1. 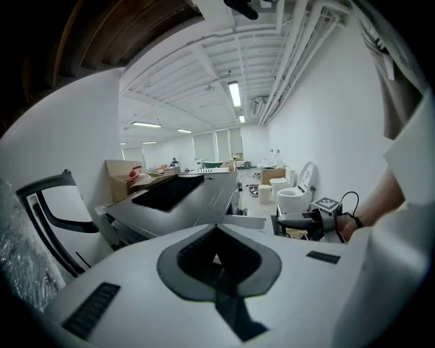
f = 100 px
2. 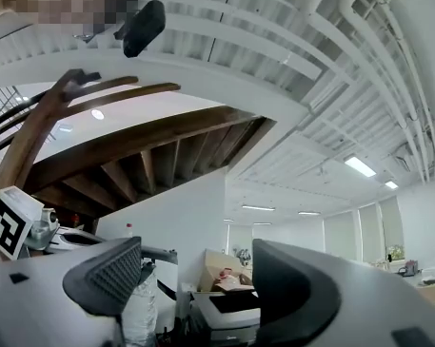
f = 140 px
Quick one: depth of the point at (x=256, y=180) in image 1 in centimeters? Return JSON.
{"answer_cm": 390}

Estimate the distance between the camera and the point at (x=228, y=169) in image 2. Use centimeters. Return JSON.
{"answer_cm": 246}

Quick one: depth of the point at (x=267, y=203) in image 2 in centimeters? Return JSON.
{"answer_cm": 482}

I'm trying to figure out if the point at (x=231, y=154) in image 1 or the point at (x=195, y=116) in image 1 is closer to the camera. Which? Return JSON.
{"answer": "point at (x=195, y=116) in image 1"}

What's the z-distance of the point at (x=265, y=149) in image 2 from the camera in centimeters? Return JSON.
{"answer_cm": 182}

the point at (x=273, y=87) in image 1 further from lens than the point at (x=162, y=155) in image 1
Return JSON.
{"answer": false}

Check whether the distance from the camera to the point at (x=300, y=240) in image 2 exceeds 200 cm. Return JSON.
{"answer": true}

